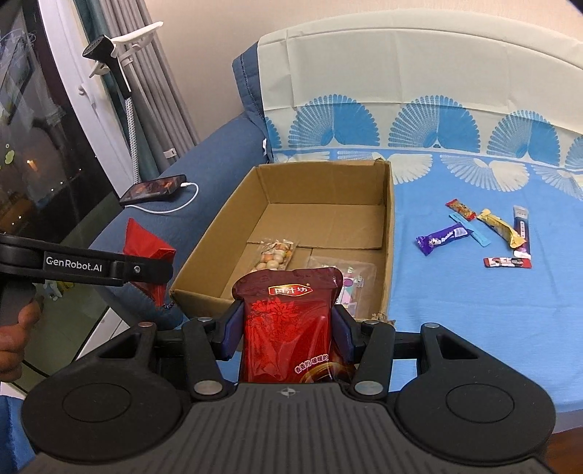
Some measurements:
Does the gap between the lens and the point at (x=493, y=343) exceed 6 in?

Yes

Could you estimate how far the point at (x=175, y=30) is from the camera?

79.5 cm

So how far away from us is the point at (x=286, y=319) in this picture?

11.7 cm

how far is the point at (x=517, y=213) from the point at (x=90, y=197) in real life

165.8 cm

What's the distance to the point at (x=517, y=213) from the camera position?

43.3 cm

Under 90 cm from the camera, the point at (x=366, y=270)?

Yes

